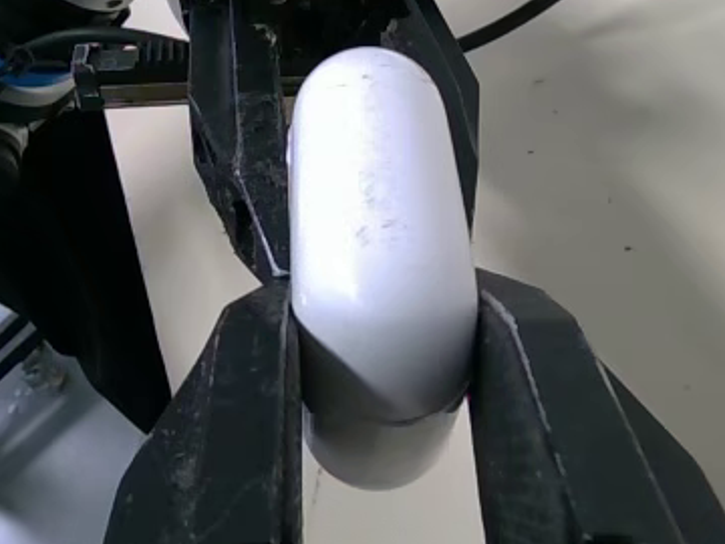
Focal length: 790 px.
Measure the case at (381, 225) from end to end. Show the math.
Real size ≈ 5.6 cm
Edges: (376, 48), (389, 487)
Size in pixels = √((389 - 376)² + (487 - 48)²) = 439 px
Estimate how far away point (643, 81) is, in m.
0.24
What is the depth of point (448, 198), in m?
0.09
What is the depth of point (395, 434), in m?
0.09
